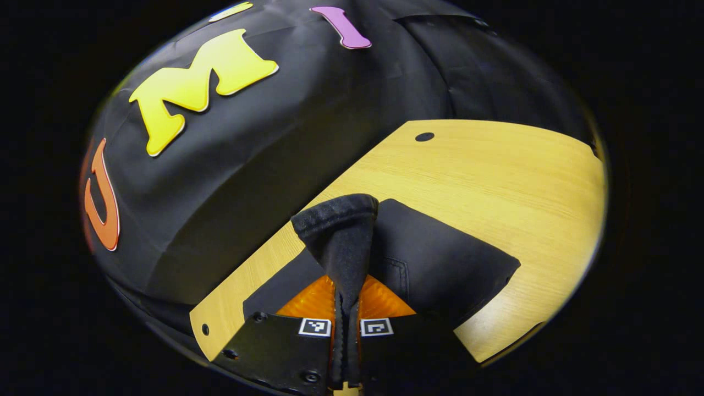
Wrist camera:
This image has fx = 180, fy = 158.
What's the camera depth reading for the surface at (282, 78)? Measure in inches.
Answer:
9.8 inches
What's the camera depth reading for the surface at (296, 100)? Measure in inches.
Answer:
11.2 inches
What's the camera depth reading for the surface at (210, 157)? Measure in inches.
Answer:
8.6 inches
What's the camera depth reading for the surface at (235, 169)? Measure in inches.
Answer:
10.1 inches
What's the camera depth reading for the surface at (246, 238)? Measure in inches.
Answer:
12.2 inches
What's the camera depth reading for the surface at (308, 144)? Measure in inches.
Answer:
13.2 inches
